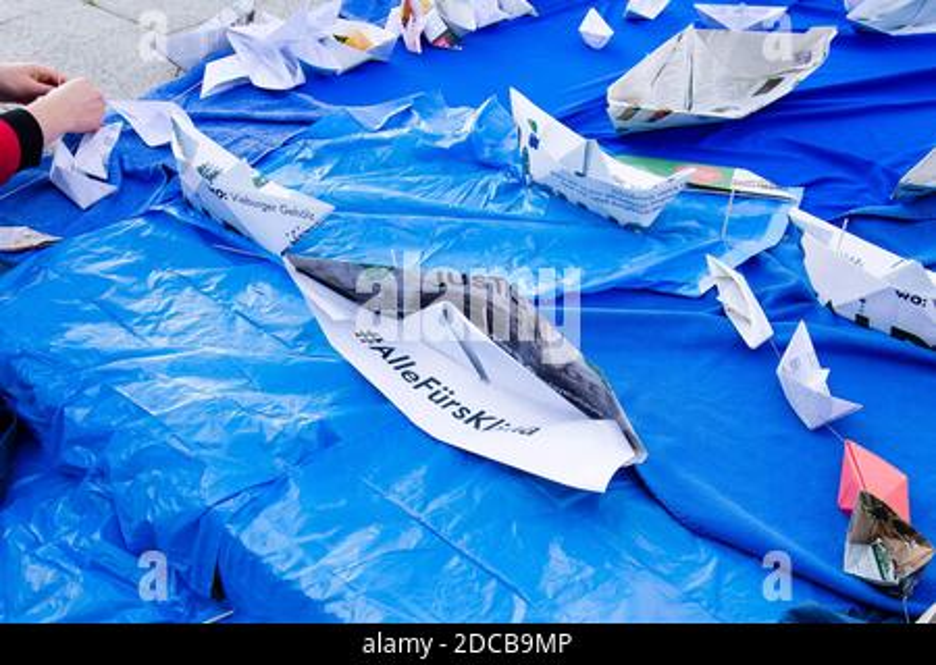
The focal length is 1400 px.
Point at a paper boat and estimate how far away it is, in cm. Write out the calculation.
Pixel: (473, 366)
Opposite edges: (290, 258), (639, 462)
Size in the image = √((639 - 290)² + (462 - 258)²) = 404 px
True size ≈ 39.0 cm
Distance = focal length · true size / size in the image = 1400 · 39.0 / 404 = 135.1 cm
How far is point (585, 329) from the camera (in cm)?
147.0
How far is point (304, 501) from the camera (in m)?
1.293
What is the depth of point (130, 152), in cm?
177.6
